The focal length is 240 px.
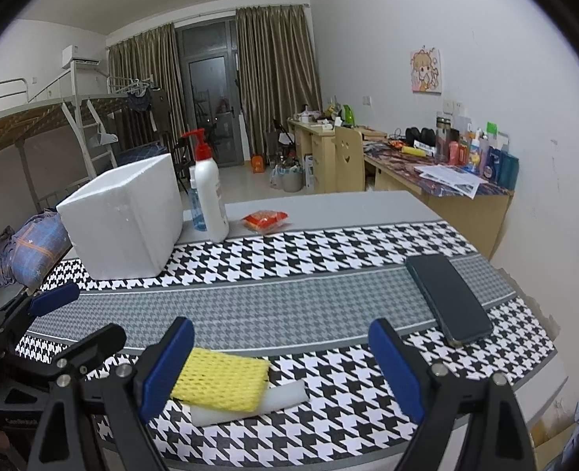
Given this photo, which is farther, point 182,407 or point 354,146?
point 354,146

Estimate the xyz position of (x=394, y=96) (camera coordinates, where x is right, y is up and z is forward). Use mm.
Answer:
(791, 1054, 1475)

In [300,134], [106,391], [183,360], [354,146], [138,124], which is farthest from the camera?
[138,124]

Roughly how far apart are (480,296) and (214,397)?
0.36 meters

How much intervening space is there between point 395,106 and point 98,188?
1863 millimetres

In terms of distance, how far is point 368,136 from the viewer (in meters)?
1.74

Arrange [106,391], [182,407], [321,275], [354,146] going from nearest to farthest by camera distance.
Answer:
[106,391], [182,407], [321,275], [354,146]

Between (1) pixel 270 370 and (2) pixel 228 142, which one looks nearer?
(1) pixel 270 370

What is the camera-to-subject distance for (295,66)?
120.04 inches

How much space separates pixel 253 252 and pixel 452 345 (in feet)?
1.03

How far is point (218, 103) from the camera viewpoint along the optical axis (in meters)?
3.33

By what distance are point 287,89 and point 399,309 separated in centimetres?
377.9

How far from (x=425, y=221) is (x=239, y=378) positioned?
0.45m

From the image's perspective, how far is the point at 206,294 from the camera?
306 mm

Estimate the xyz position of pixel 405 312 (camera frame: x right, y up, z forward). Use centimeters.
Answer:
(14.1, -9.0, 25.8)

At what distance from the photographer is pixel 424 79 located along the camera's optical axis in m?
1.08

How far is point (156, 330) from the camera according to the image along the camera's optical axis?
25.1 centimetres

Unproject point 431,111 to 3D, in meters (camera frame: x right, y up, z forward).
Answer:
(0.858, 0.764, 1.133)

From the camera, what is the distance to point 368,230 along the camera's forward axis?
1.396ft

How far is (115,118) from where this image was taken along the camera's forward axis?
113.39 inches

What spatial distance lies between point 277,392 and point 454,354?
7.70 inches

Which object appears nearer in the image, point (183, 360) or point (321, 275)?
point (183, 360)

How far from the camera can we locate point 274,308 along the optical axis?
0.925 feet
